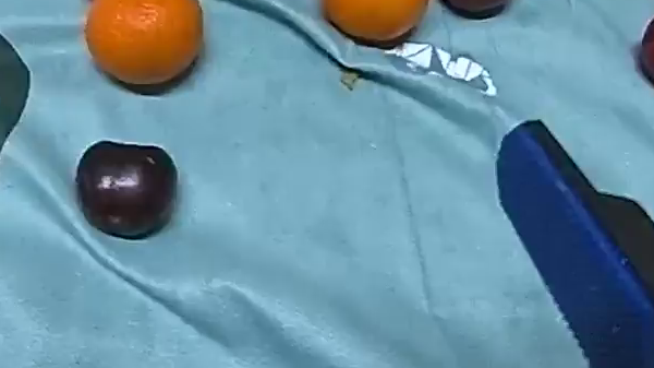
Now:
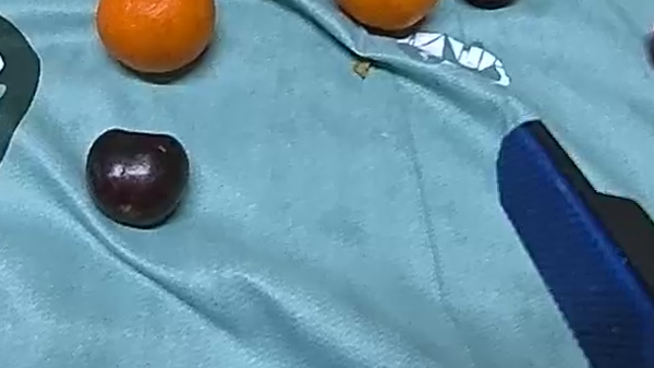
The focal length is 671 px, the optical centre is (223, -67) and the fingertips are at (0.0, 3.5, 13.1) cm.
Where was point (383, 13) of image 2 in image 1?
[370, 24]
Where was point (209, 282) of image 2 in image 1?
[199, 291]
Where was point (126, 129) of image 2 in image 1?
[116, 140]
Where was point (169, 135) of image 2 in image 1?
[158, 147]
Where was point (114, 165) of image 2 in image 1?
[104, 177]
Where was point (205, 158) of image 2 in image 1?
[194, 169]
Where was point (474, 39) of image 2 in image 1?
[462, 50]
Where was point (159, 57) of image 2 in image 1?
[148, 69]
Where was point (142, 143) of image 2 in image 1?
[131, 155]
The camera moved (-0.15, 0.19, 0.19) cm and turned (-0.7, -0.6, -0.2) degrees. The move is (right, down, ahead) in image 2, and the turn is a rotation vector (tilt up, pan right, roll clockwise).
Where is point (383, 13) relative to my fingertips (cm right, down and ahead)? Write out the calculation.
Match in image 1: (370, 24)
Lens distortion: small
Without the rotation = (370, 24) rotated by (0.7, 0.6, 0.2) degrees = (377, 16)
Parallax in x = 377 - 383 = -6 px, too small to triangulate
Depth by eye: about 25.7 cm
Right of the camera: about 6.3 cm
Down from the camera: about 3.1 cm
Offset = (right, down, depth) - fingertips = (6.3, 3.1, 25.7) - (0.0, 3.5, 13.1) = (6.3, -0.4, 12.6) cm
Would the fingertips close on that exact spot? no
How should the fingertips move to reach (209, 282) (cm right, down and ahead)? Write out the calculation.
Match in image 1: (199, 291)
Lens distortion: too large to triangulate
Depth by eye: about 18.6 cm
Right of the camera: about -0.4 cm
Down from the camera: about 10.7 cm
Offset = (right, down, depth) - fingertips = (-0.4, 10.7, 18.6) - (0.0, 3.5, 13.1) = (-0.4, 7.2, 5.5) cm
Would the fingertips close on that exact spot? no
